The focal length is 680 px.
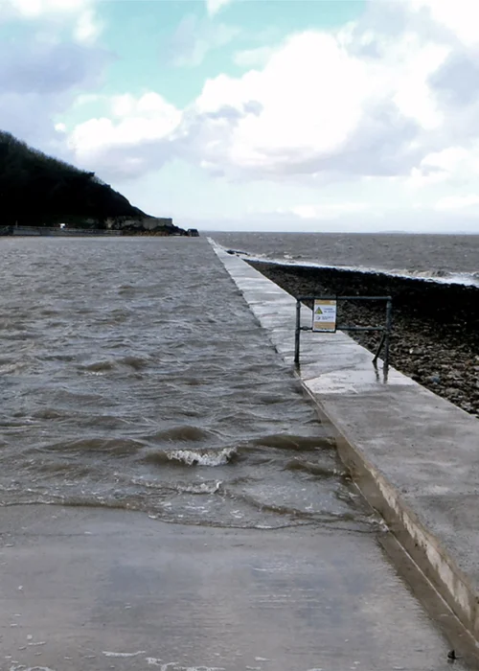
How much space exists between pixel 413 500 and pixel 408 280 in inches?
1324

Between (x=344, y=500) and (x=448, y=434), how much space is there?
1283 millimetres

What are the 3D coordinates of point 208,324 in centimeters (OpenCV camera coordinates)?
(-64, -23, 1397)

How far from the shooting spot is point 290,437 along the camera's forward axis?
20.1 feet

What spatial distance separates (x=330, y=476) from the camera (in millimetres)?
5184

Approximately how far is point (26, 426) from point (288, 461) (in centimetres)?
264

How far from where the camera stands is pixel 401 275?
140 ft

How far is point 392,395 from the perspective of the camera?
6.86 meters

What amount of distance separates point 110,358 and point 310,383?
3.68 metres

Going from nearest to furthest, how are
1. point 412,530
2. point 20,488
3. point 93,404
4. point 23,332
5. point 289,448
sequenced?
point 412,530 → point 20,488 → point 289,448 → point 93,404 → point 23,332

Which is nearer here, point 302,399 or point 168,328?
point 302,399

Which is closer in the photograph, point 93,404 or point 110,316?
point 93,404

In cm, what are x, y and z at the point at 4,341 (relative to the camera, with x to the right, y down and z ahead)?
(-411, 11, 1187)

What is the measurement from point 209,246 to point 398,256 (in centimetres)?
1989

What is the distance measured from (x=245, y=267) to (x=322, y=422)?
1022 inches

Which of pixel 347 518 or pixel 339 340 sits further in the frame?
pixel 339 340

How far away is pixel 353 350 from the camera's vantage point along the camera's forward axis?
9.70 metres

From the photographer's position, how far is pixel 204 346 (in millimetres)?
11312

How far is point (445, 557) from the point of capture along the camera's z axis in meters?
3.34

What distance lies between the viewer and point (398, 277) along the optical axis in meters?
39.0

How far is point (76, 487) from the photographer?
4945 mm

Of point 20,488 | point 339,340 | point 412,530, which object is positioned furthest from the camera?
point 339,340

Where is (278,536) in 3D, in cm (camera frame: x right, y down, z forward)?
(23, 121, 411)
